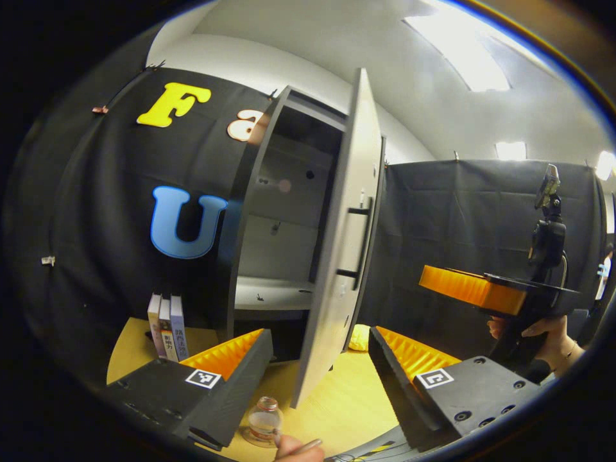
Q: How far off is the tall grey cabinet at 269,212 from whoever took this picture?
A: Looks like 717 mm.
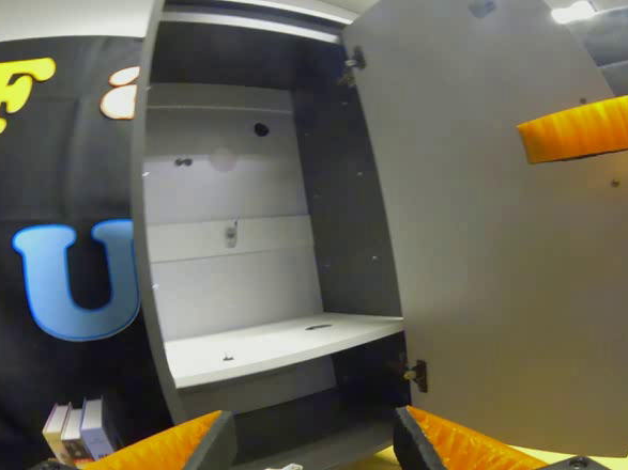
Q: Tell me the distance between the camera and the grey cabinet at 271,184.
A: The grey cabinet at 271,184 sits about 718 mm away.
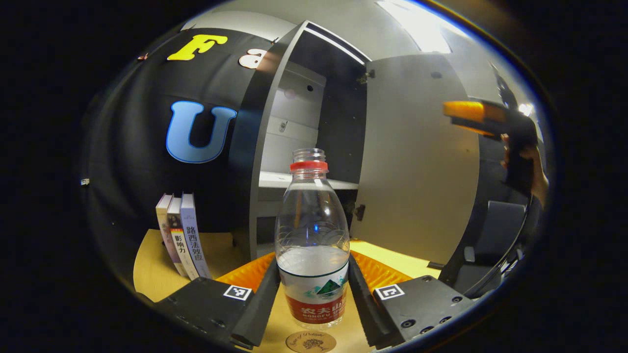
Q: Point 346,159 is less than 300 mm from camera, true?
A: No
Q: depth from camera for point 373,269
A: Its depth is about 98 mm.
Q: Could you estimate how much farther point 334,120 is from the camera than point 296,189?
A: Point 334,120 is 505 mm farther back.
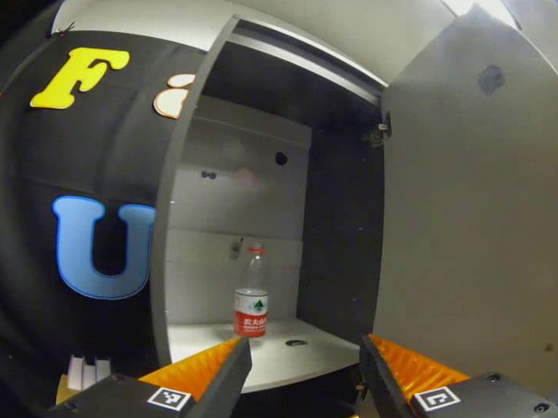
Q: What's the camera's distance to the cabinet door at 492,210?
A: Maybe 237 mm.
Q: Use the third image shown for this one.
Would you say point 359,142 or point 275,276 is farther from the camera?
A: Point 359,142, I'd say.
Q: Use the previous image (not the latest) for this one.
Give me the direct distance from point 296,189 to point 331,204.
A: 28 mm
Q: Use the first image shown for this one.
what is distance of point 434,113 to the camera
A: Point 434,113 sits about 1379 mm away.
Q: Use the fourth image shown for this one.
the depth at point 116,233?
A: That's 560 mm.
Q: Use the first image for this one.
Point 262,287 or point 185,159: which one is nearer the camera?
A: The nearer one is point 262,287.
